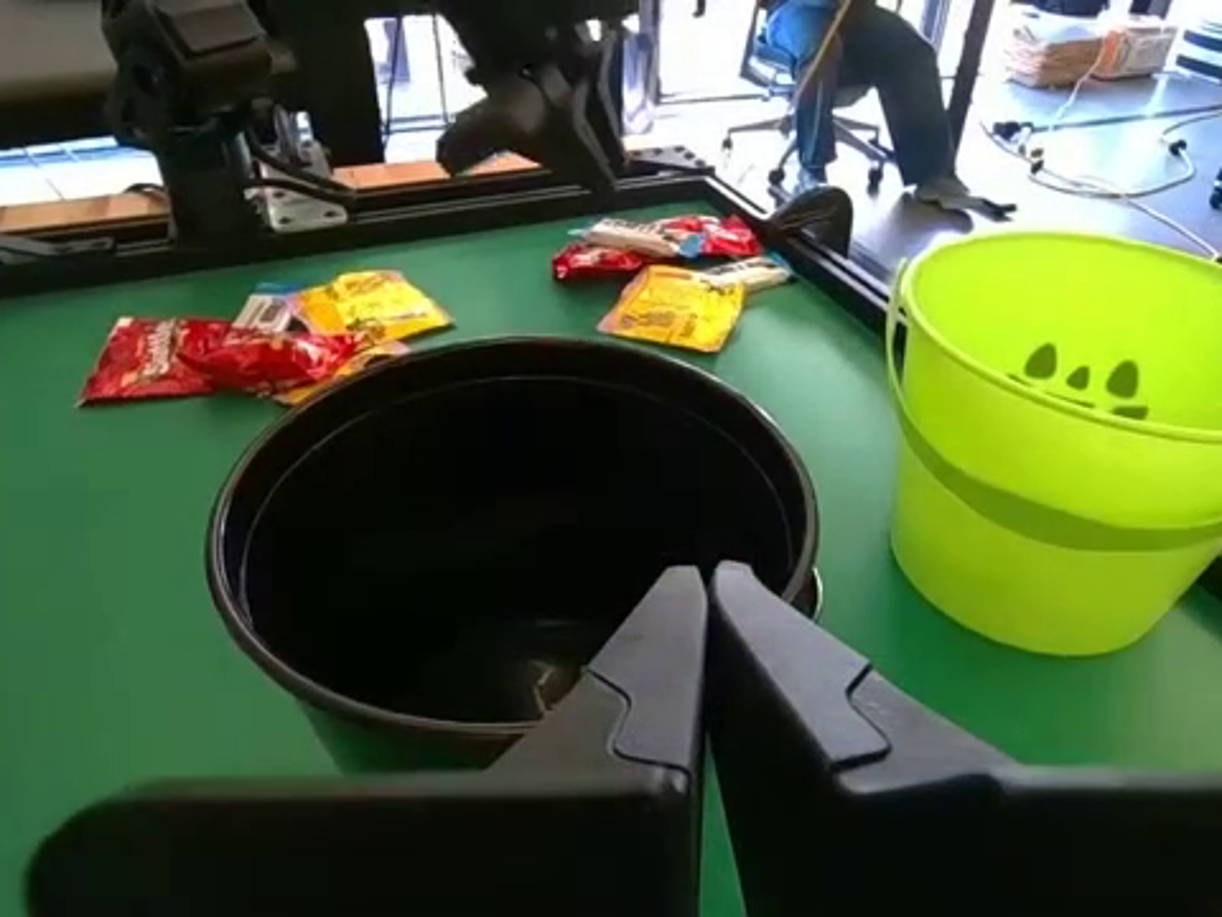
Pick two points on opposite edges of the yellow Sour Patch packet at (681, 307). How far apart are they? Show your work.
Real span ≈ 7.4 cm
Edges: (622, 297), (737, 318)
Apparent span = √((737 − 622)² + (318 − 297)²) = 117 px
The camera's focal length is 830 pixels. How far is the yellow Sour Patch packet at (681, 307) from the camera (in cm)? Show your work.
Depth = focal length × real span / apparent span = 830 × 7.4 / 117 = 52.5 cm
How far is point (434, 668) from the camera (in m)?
0.294
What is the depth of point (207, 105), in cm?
49.4
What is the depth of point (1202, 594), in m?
0.339
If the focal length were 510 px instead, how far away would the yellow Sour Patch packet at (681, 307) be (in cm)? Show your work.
Depth = focal length × real span / apparent span = 510 × 7.4 / 117 = 32.3 cm
